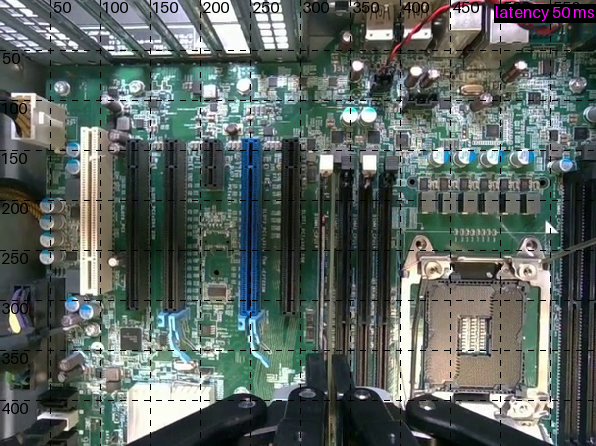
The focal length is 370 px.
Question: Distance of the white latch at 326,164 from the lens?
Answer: About 17.5 cm

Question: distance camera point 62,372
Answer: About 19.1 cm

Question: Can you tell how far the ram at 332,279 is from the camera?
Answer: About 19.1 cm

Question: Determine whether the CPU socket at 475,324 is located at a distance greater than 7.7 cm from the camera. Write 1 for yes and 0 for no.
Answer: 1

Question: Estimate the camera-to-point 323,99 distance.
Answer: About 19.3 cm

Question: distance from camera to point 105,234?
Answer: About 19.2 cm

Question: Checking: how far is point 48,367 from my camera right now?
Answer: About 19.0 cm

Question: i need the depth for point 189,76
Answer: About 19.7 cm

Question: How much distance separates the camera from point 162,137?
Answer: About 19.8 cm

